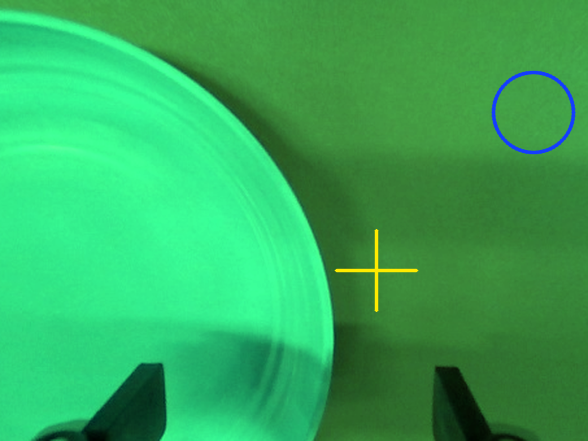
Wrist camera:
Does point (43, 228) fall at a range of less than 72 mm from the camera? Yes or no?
No

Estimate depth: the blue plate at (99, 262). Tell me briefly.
I'd say 181 mm.

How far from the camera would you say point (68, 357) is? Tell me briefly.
Estimated at 189 mm.

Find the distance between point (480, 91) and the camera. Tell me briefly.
About 163 mm from the camera.

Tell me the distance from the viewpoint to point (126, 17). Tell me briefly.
I'd say 167 mm.

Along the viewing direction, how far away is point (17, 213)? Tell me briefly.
The camera is 179 mm from point (17, 213).

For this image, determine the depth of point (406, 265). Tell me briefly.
It's about 177 mm away.

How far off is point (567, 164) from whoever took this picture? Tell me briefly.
The depth is 165 mm.

